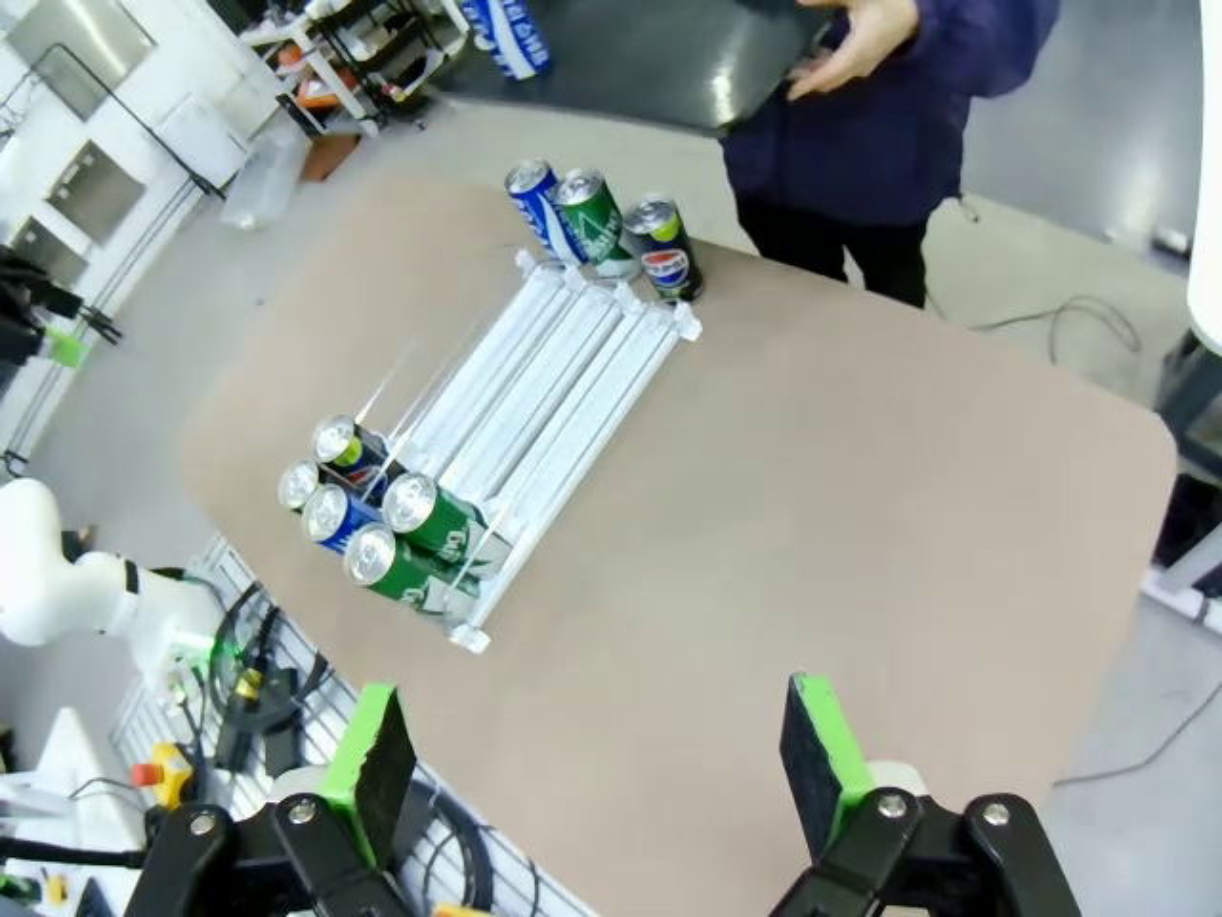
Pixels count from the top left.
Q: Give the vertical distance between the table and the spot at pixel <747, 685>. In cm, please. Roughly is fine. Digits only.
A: 0
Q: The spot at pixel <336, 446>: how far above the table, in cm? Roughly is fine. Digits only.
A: 13
